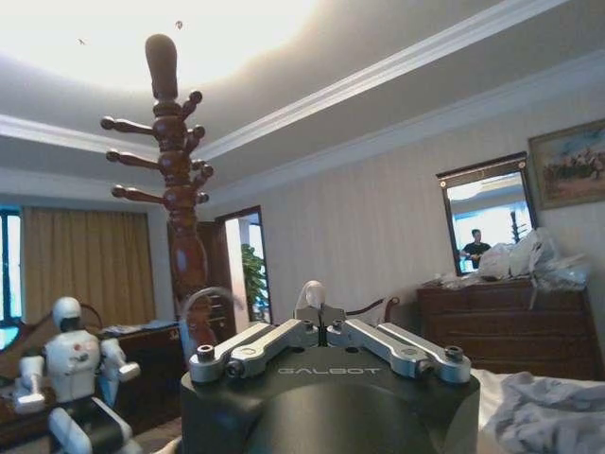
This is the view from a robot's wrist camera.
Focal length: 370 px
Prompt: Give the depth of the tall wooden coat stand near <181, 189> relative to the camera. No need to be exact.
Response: Roughly 0.93 metres.

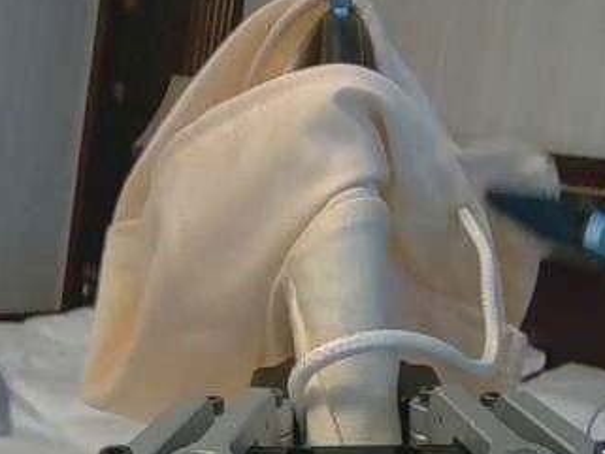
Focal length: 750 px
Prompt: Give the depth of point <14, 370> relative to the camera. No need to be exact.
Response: Roughly 1.45 metres.

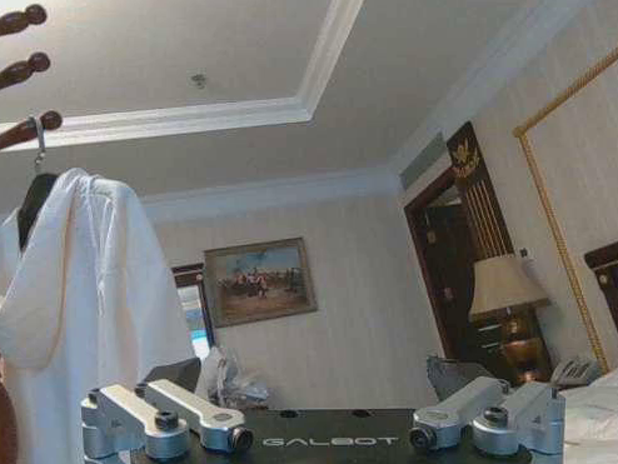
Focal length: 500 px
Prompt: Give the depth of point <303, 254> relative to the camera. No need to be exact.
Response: Roughly 3.99 metres.

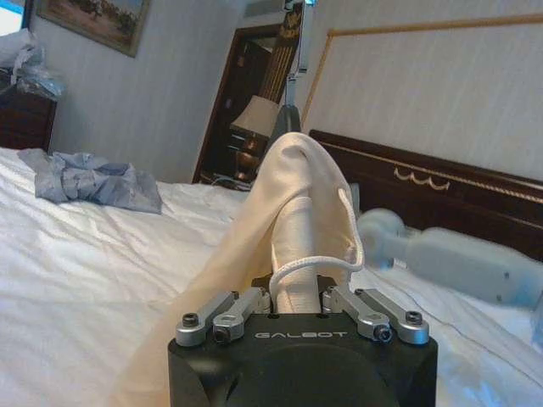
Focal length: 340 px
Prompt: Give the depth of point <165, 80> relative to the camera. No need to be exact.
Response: Roughly 3.51 metres.

